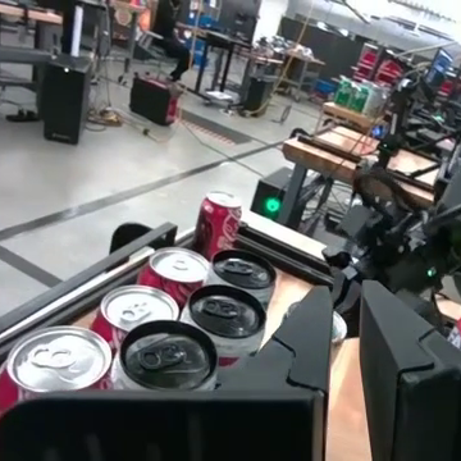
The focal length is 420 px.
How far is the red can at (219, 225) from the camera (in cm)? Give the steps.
Actual size ≈ 6.4 cm
Edge pixels: (198, 221), (238, 230)
Size in the image = √((238 − 198)² + (230 − 221)²) = 41 px
Distance = focal length × actual size ÷ size in the image = 420 × 6.4 ÷ 41 = 65.6 cm
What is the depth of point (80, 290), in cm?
29.3
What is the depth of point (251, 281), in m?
0.326
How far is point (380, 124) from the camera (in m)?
2.079
